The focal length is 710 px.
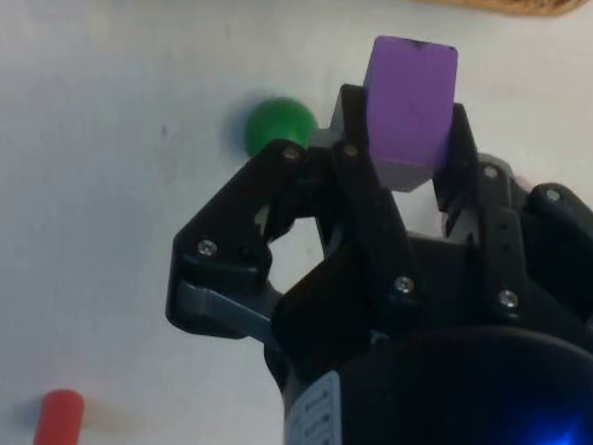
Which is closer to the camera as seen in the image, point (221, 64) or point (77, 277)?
point (221, 64)

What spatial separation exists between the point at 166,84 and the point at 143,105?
0.019 meters

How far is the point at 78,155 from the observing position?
1.377 feet

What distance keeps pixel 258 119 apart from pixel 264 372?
20.7cm

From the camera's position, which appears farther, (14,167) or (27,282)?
(27,282)

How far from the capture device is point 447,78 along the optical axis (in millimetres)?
215

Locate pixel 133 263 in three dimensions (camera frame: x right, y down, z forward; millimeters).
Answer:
(-105, 27, 461)

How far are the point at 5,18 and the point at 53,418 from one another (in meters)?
0.258

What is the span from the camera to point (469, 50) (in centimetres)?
41.6

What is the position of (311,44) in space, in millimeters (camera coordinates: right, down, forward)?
(9, -99, 403)

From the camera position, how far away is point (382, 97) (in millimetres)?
212

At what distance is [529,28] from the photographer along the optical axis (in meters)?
0.414

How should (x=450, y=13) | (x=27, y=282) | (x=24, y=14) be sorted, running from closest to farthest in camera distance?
(x=24, y=14)
(x=450, y=13)
(x=27, y=282)

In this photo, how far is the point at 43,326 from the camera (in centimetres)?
47.8

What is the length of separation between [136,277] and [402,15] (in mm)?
232

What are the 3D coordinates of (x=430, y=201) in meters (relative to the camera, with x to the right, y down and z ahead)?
(0.087, -0.014, 0.465)

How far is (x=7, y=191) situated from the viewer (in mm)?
426

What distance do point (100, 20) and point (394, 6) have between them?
0.158m

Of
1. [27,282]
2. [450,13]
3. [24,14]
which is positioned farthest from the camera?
[27,282]

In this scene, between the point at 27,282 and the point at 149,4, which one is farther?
the point at 27,282

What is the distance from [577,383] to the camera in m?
0.115

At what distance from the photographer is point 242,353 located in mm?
510
